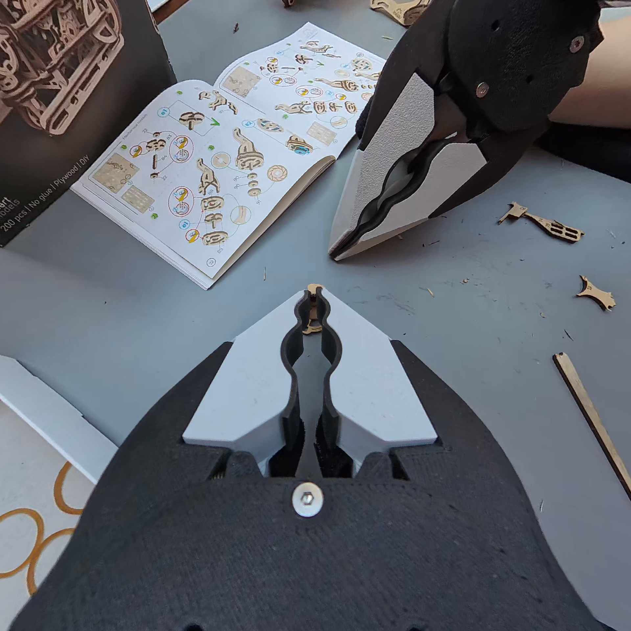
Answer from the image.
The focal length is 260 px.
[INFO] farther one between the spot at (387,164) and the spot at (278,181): the spot at (278,181)
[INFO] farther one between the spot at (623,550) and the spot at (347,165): the spot at (347,165)
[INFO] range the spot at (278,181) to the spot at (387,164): 8.1 centimetres
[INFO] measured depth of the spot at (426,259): 19.5 centimetres
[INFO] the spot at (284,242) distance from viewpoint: 19.4 centimetres
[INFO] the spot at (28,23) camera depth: 14.5 centimetres
